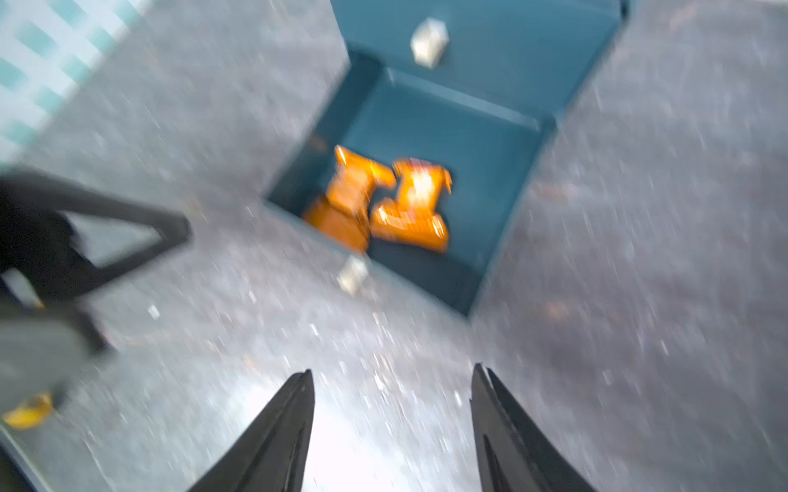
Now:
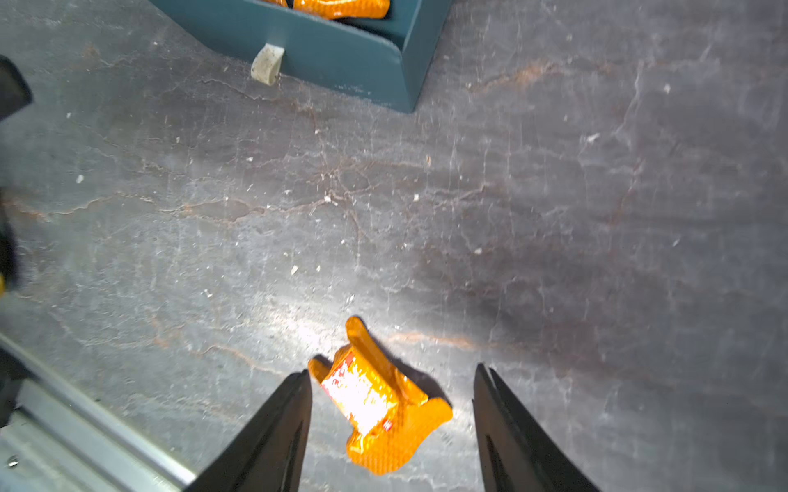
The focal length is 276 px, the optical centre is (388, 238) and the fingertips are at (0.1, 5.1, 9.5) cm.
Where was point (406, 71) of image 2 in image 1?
[461, 298]
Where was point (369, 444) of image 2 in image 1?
out of view
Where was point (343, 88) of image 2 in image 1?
[404, 289]
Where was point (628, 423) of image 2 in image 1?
out of view
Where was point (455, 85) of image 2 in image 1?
[494, 303]
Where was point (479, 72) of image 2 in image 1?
[513, 297]
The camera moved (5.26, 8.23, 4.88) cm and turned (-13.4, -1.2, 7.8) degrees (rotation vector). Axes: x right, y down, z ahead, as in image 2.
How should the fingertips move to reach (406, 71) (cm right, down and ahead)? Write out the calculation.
In image 1: (461, 298)
Lens distortion: small, but non-square pixels can throw off triangulation
Depth ~ 15.5 cm
Right of the camera ~ 1.1 cm
Down from the camera ~ -8.7 cm
From the fingertips = (right, down, depth) - fingertips = (1.1, -8.7, 15.5) - (0.1, 5.1, 9.5) = (1.0, -13.8, 6.0) cm
Between the fingers? no
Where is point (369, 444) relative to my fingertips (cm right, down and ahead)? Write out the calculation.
In image 1: out of view, so can't triangulate
Depth ~ 17.6 cm
Right of the camera ~ -1.2 cm
Down from the camera ~ 12.3 cm
From the fingertips = (right, down, depth) - fingertips = (-1.2, 12.3, 17.6) - (0.1, 5.1, 9.5) = (-1.3, 7.2, 8.1) cm
Between the fingers? no
